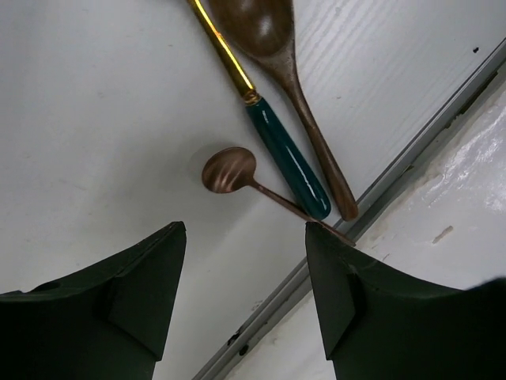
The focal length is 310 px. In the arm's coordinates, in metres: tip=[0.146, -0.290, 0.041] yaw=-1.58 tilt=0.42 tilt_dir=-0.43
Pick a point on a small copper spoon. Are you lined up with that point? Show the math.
Small copper spoon: pixel (228, 170)
Going straight down, the gripper lands at: (235, 199)
Offset right in the picture: about -0.004 m
Offset up in the picture: about 0.022 m
Picture right, in the arm's axes = (cos(yaw), sin(yaw)) = (cos(-1.58), sin(-1.58)) = (-0.009, -1.000)
Picture up, in the arm's axes = (-sin(yaw), cos(yaw)) = (1.000, -0.009)
Move = offset right * picture right + offset up * picture up = -0.004 * (-0.009, -1.000) + 0.022 * (1.000, -0.009) = (0.022, 0.004) m
New position = tip + move = (0.146, -0.290) + (0.022, 0.004) = (0.168, -0.286) m
Distance to move = sqrt(0.022^2 + 0.004^2) = 0.022 m
Lined up (within 0.02 m)? 0.022 >= 0.02, so no
